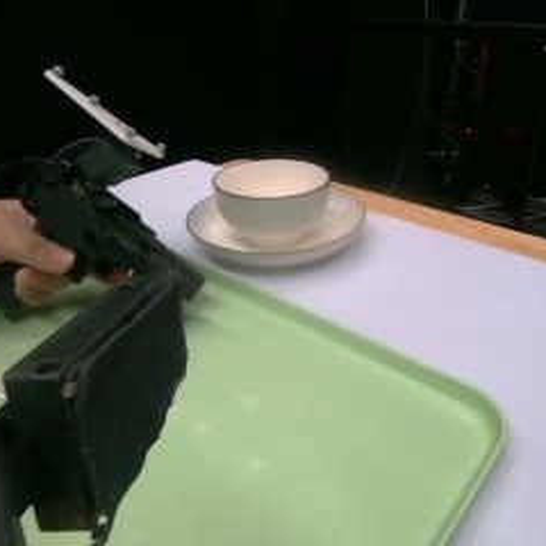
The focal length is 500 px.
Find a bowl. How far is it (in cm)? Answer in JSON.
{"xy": [278, 217], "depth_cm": 44.3}
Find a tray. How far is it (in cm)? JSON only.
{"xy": [328, 447], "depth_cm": 28.2}
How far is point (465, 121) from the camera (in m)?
1.982
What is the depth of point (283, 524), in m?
0.241
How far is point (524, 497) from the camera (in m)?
0.259
